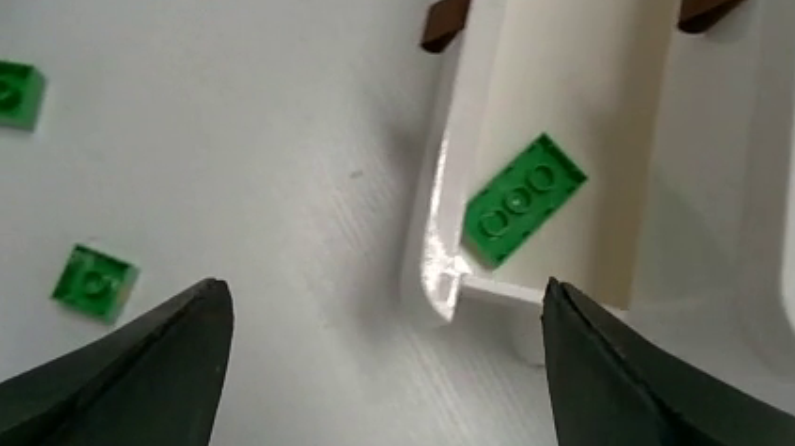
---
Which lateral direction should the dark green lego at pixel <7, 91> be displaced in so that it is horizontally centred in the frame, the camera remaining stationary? Right.
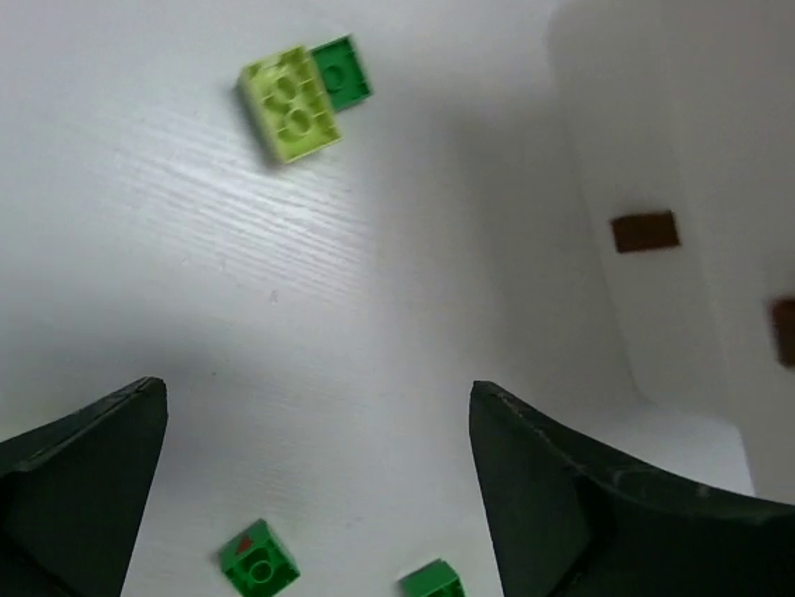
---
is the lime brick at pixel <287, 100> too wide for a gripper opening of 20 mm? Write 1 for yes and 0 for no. 1
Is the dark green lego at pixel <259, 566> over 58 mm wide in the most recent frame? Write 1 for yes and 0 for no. 0
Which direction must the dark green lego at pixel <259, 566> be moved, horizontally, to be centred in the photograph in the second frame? Right.
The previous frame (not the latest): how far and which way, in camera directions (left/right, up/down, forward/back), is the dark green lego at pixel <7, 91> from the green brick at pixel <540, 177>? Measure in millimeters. Left 286 mm, up 50 mm, forward 47 mm.
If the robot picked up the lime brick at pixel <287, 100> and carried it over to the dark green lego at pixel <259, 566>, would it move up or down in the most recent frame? Down.
